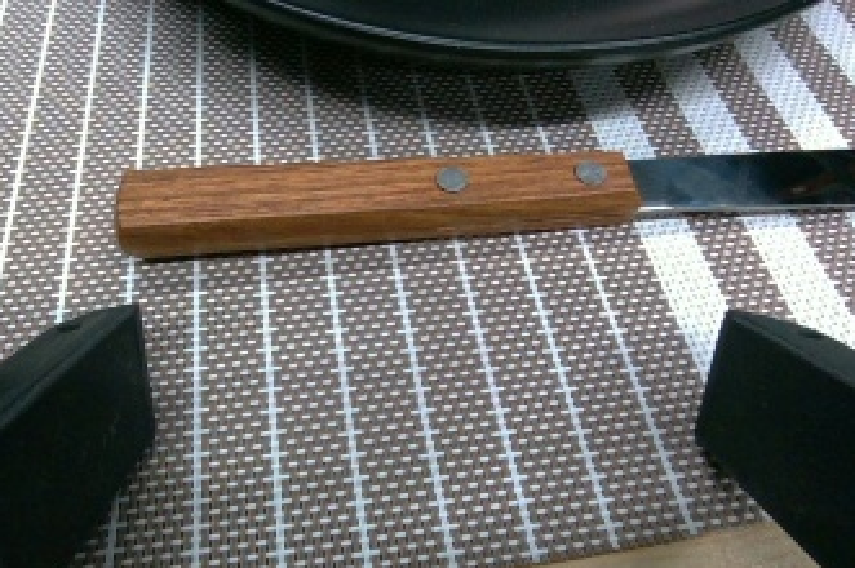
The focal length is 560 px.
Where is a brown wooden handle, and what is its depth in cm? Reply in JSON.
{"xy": [220, 210], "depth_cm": 10.2}
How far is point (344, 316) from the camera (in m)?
0.10
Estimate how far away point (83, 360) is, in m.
0.07
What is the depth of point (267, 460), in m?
0.09
